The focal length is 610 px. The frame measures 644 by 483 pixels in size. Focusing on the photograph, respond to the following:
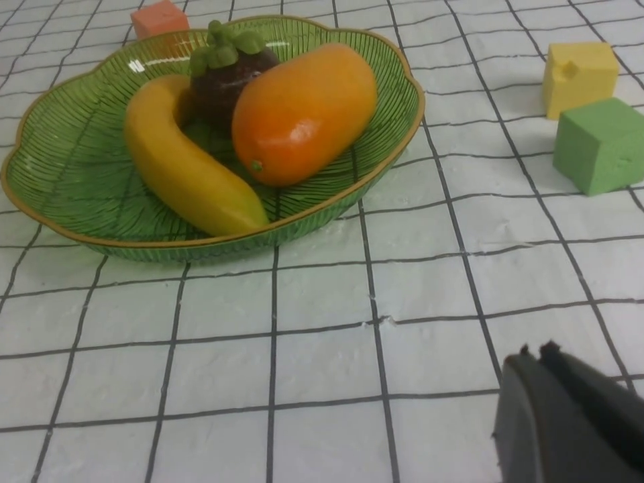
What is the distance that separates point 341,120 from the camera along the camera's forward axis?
0.339 metres

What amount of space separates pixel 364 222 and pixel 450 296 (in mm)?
69

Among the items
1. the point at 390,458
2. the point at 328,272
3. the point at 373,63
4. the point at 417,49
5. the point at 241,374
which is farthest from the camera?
the point at 417,49

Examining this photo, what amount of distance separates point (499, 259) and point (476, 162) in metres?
0.083

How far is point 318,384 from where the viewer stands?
0.840 feet

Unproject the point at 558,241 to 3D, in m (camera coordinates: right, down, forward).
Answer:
(0.116, 0.000, 0.304)

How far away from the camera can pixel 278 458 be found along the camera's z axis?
234 millimetres

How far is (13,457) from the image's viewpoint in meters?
0.246

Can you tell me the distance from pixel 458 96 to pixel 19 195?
28.0 cm

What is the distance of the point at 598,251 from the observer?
0.295 meters

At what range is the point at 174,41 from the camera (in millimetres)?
447

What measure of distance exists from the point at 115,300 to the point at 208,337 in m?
0.060

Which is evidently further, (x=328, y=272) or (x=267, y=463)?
(x=328, y=272)

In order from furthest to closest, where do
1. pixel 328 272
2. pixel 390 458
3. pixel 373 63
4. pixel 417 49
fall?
pixel 417 49
pixel 373 63
pixel 328 272
pixel 390 458

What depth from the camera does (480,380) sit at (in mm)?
250

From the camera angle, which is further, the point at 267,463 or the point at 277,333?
the point at 277,333

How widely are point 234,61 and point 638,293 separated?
0.824 ft

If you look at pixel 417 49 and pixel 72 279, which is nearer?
pixel 72 279

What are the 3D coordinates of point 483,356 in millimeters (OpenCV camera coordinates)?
(68, 48, 258)

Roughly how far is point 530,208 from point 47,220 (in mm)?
251

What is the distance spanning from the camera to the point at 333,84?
0.338 metres

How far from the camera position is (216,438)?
24.3 centimetres

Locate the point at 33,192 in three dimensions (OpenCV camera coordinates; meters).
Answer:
(-0.168, -0.028, 0.350)
